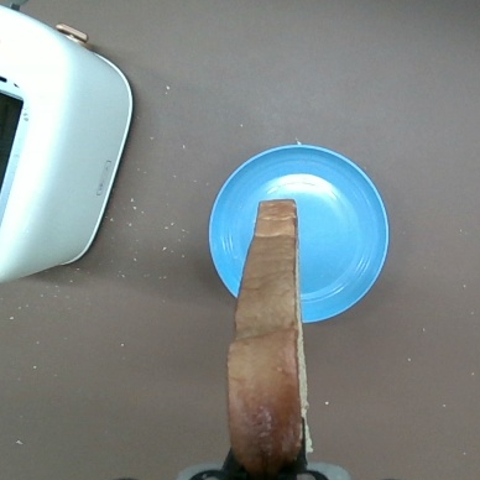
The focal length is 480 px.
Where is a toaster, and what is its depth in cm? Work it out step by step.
Pixel: (17, 114)
Edges: (16, 4), (16, 277)
Span in pixels = 277 - 4 = 273 px
Actual span ≈ 21.7 cm
Distance = focal length · actual span / span in pixels = 480 · 21.7 / 273 = 38.2 cm
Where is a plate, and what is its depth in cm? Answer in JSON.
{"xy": [342, 219], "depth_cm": 54.3}
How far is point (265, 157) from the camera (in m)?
0.516
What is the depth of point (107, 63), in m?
0.481
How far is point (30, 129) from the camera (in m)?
0.368
